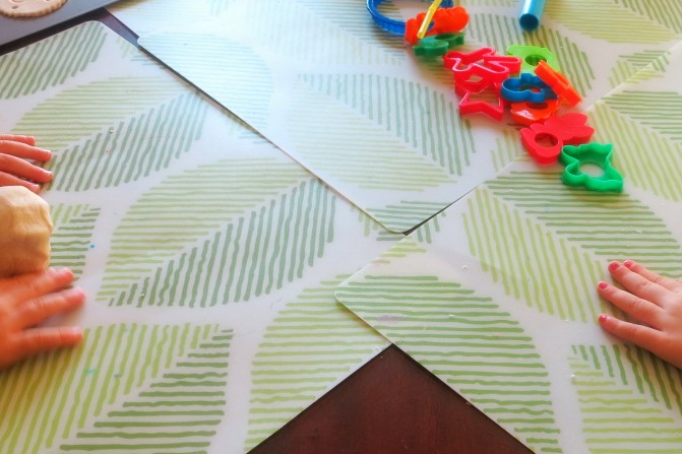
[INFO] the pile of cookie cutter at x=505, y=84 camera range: 77 cm
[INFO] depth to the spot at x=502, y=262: 65 cm
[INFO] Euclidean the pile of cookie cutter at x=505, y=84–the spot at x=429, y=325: 27 cm
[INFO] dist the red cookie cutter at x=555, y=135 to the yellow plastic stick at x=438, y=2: 19 cm
